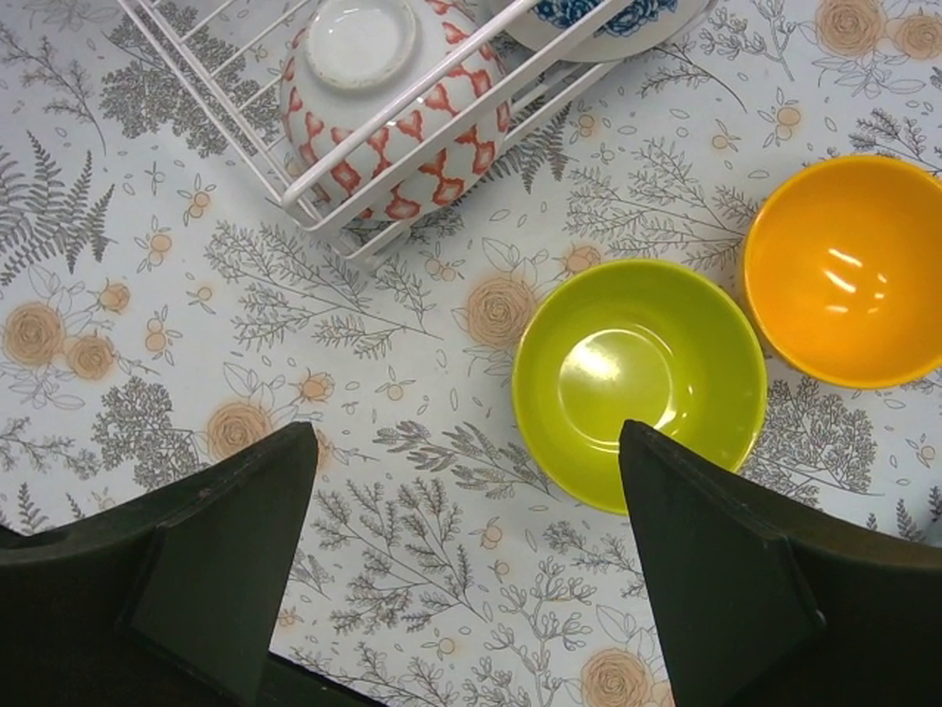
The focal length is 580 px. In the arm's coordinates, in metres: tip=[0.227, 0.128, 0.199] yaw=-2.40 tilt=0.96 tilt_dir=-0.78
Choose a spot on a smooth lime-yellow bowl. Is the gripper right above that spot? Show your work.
Smooth lime-yellow bowl: at (636, 339)
Spot straight below the gripper: (493, 422)
Gap right in the image ≈ 0.076 m
Gap up in the image ≈ 0.043 m
Image right, in the arm's axes = (cos(yaw), sin(yaw)) = (cos(-2.40), sin(-2.40)) = (-0.737, -0.675)
Image up, in the arm's axes = (-sin(yaw), cos(yaw)) = (0.675, -0.737)
Move = gap right × image right + gap up × image up = 0.076 × (-0.737, -0.675) + 0.043 × (0.675, -0.737) = (-0.027, -0.083) m
New position = tip + move = (0.227, 0.128) + (-0.027, -0.083) = (0.200, 0.045) m
Distance to move = √((-0.027)² + (-0.083)²) = 0.087 m
Lined up (within 0.02 m)? 0.087 ≥ 0.02, so no
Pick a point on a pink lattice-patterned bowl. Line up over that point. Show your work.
Pink lattice-patterned bowl: at (361, 52)
Spot straight below the gripper: (493, 422)
Gap right in the image ≈ -0.051 m
Gap up in the image ≈ 0.156 m
Image right, in the arm's axes = (cos(yaw), sin(yaw)) = (cos(-2.40), sin(-2.40)) = (-0.737, -0.675)
Image up, in the arm's axes = (-sin(yaw), cos(yaw)) = (0.675, -0.737)
Move = gap right × image right + gap up × image up = -0.051 × (-0.737, -0.675) + 0.156 × (0.675, -0.737) = (0.143, -0.081) m
New position = tip + move = (0.227, 0.128) + (0.143, -0.081) = (0.370, 0.047) m
Distance to move = √(0.143² + (-0.081)²) = 0.164 m
Lined up before moving (within 0.02 m)? 0.164 ≥ 0.02, so no
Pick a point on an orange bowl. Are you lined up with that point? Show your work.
Orange bowl: at (842, 258)
Spot straight below the gripper: (493, 422)
Gap right in the image ≈ 0.188 m
Gap up in the image ≈ 0.087 m
Image right, in the arm's axes = (cos(yaw), sin(yaw)) = (cos(-2.40), sin(-2.40)) = (-0.737, -0.675)
Image up, in the arm's axes = (-sin(yaw), cos(yaw)) = (0.675, -0.737)
Move = gap right × image right + gap up × image up = 0.188 × (-0.737, -0.675) + 0.087 × (0.675, -0.737) = (-0.080, -0.191) m
New position = tip + move = (0.227, 0.128) + (-0.080, -0.191) = (0.147, -0.063) m
Distance to move = √((-0.080)² + (-0.191)²) = 0.207 m
Lined up (within 0.02 m)? 0.207 ≥ 0.02, so no
